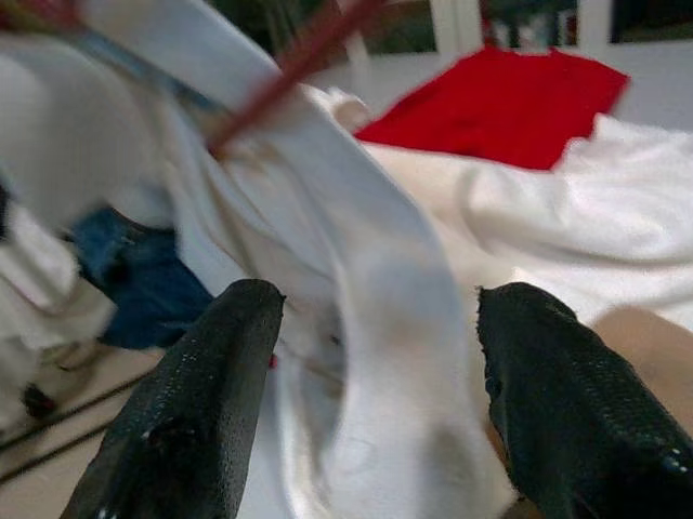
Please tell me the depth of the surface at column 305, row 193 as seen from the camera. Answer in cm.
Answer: roughly 14 cm
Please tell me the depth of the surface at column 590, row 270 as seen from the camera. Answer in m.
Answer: roughly 0.22 m
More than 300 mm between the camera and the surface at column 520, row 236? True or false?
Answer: false
